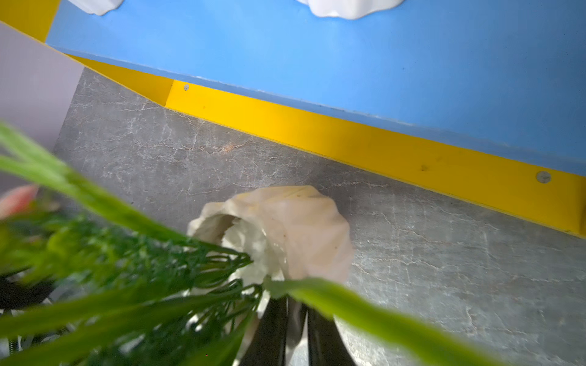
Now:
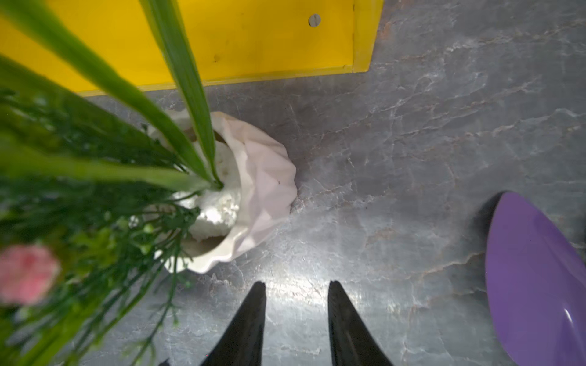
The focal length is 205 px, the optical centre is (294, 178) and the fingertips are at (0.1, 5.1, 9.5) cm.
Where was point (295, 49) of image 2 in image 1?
[512, 193]
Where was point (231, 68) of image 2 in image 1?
[433, 180]
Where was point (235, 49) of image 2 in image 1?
[445, 168]
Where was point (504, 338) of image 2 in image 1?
out of view
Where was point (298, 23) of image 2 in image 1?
[521, 173]
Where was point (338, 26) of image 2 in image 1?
[571, 195]
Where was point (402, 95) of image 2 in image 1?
out of view
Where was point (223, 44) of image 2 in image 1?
[433, 160]
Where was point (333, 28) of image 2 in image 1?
[563, 193]
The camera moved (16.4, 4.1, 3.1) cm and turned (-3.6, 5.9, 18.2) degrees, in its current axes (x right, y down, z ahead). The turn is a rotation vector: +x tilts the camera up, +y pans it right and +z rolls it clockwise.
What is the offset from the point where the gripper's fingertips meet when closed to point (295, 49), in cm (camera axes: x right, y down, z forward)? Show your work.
Match in image 1: (512, 193)
Lens distortion: small
With the camera's turn undone = (512, 193) rotated by (3.6, -5.9, -18.2) degrees = (465, 120)
Disparity in x = 465 - 295 = 170 px
Pixels from centre = 465 - 294 = 171 px
Depth = (focal length · move right - pixels from centre · move ahead) / disparity = (205 · 16.4 - 171 · 3.1) / 170 = (3362 - 530.1) / 170 = 2831.9 / 170 = 16.7 cm
Right of the camera ≈ 0.1 cm
Down from the camera ≈ -9.8 cm
Offset = (right, down, depth) - fingertips = (0.1, -9.8, 16.7) - (0.1, 5.1, 9.5) = (0.0, -14.9, 7.2) cm
Is that point where the fingertips would close? no
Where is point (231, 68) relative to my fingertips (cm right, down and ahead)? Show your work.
Match in image 1: (433, 180)
Lens distortion: small
With the camera's turn undone = (433, 180) rotated by (3.6, -5.9, -18.2) degrees = (397, 130)
Disparity in x = 397 - 231 = 166 px
Pixels from centre = 397 - 294 = 103 px
Depth = (focal length · move right - pixels from centre · move ahead) / disparity = (205 · 16.4 - 103 · 3.1) / 166 = (3362 - 319.3) / 166 = 3042.7 / 166 = 18.3 cm
Right of the camera ≈ -5.6 cm
Down from the camera ≈ -9.1 cm
Offset = (right, down, depth) - fingertips = (-5.6, -9.1, 18.3) - (0.1, 5.1, 9.5) = (-5.7, -14.2, 8.8) cm
Is that point where the fingertips would close? no
